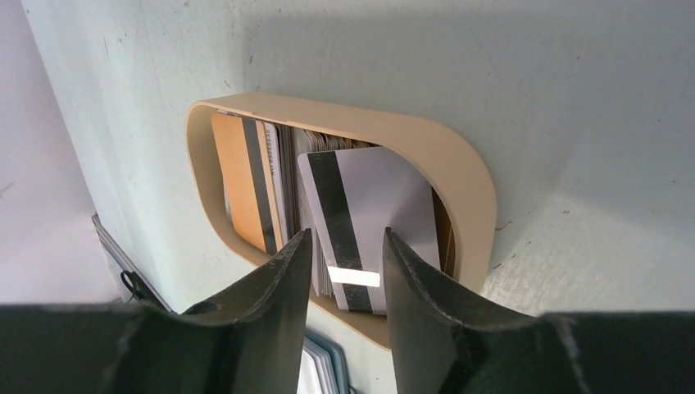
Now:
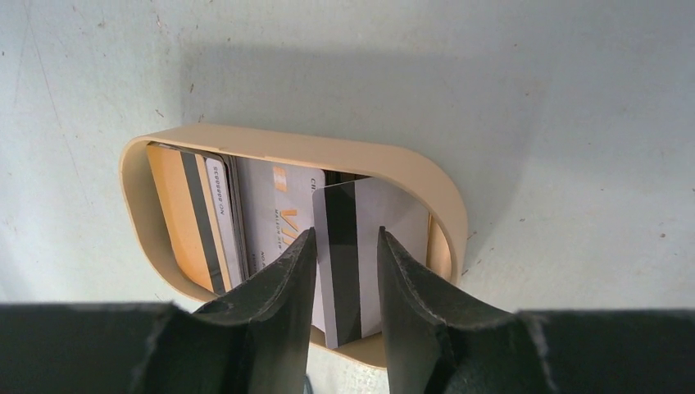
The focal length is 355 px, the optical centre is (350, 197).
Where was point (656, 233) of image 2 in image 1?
out of view
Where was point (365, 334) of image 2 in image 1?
[376, 311]
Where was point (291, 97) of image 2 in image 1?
[331, 66]
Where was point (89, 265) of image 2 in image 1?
[180, 219]
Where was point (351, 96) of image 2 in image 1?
[386, 64]
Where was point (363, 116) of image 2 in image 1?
[397, 86]
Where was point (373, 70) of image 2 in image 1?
[407, 35]
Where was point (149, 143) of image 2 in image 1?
[207, 108]
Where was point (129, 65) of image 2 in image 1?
[206, 39]
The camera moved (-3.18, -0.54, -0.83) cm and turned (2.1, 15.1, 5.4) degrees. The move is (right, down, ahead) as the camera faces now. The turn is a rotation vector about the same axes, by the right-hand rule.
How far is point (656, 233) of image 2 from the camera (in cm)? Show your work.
Same point in image 1: out of view, so can't triangulate
Depth ~ 13.6 cm
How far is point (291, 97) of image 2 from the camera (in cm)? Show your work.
Same point in image 1: (331, 66)
Lens distortion: small
With the camera's turn undone = (331, 66) rotated by (-2.1, -15.1, -5.4) degrees = (222, 81)
Shift in x = 222 - 291 = -69 px
Pixels from centre = 222 - 350 = -128 px
Depth = (focal length * move right - pixels from centre * move ahead) / shift = (355 * (-3.18) - (-128) * (-0.83)) / (-69) = (-1128.9 - 106.24) / (-69) = -1235.14 / (-69) = 17.9 cm
